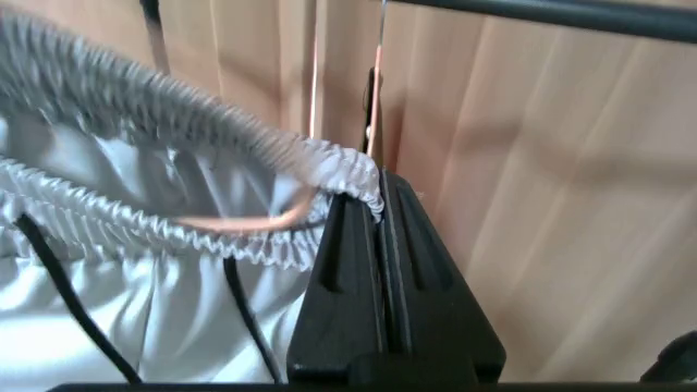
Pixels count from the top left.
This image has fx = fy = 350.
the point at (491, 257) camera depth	726 mm
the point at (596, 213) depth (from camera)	596 mm
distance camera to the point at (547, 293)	726 mm
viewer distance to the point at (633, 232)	592 mm
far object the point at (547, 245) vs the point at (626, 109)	the point at (547, 245)
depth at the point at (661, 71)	451 mm
